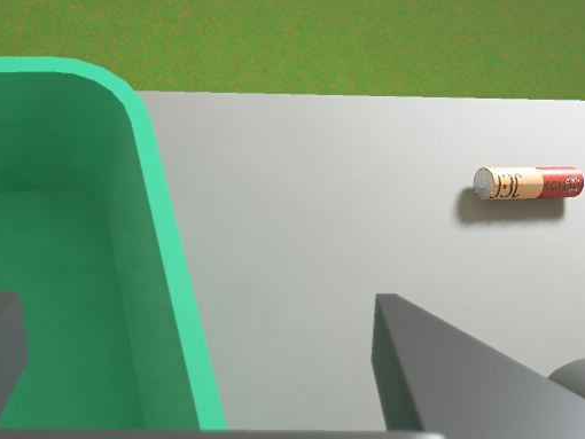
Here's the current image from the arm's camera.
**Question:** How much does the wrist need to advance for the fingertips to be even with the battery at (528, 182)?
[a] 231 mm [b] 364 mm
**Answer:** a

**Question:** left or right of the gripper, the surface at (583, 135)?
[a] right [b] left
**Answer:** a

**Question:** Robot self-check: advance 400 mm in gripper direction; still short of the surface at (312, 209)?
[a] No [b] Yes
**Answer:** a

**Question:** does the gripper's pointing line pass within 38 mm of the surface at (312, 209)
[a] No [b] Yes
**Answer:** a

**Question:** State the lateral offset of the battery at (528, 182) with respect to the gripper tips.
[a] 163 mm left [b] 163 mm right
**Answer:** b

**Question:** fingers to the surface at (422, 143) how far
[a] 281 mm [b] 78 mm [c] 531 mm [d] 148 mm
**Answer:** a

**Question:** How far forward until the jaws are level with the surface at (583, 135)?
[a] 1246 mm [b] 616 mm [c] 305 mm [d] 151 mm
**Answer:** c

